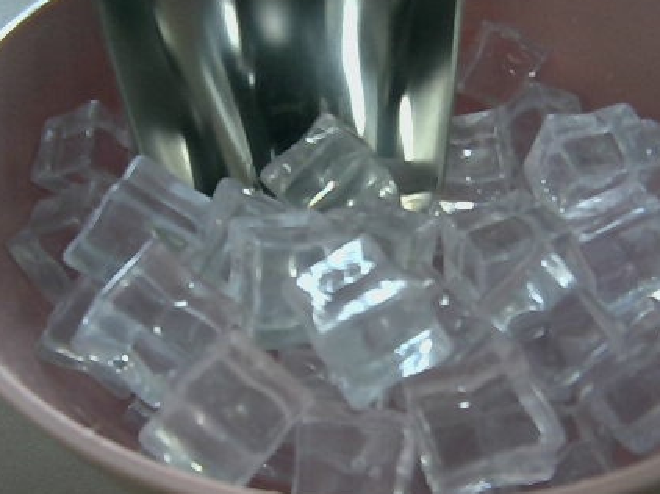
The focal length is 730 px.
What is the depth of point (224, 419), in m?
0.14
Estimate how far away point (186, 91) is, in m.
0.18
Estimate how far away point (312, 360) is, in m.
0.15
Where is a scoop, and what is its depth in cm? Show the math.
Location: (252, 24)
Edges: (111, 60), (454, 60)
Size in pixels = 454 - 111 = 343 px
Real size ≈ 8.6 cm
Distance = focal length * real size / size in pixels = 730 * 8.6 / 343 = 18.3 cm
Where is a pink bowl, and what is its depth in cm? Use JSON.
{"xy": [645, 30], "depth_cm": 20.9}
